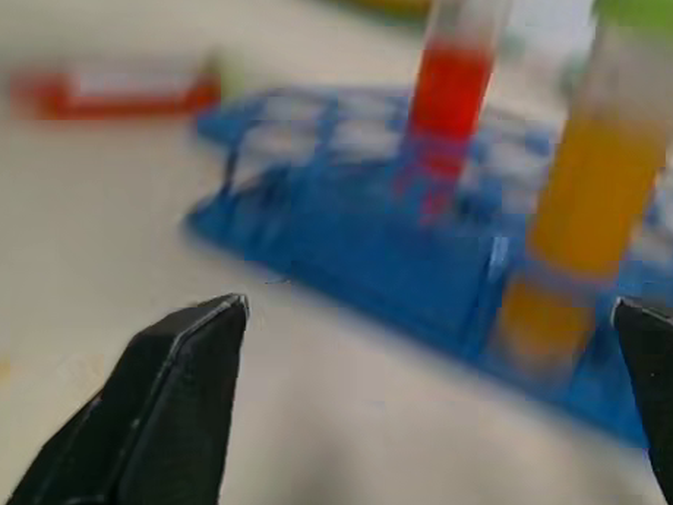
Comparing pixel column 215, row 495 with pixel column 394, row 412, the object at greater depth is pixel column 394, row 412.
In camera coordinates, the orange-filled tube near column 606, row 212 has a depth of 14.2 cm.
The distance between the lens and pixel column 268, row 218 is 23.1 cm.
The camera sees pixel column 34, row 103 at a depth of 30.7 cm.
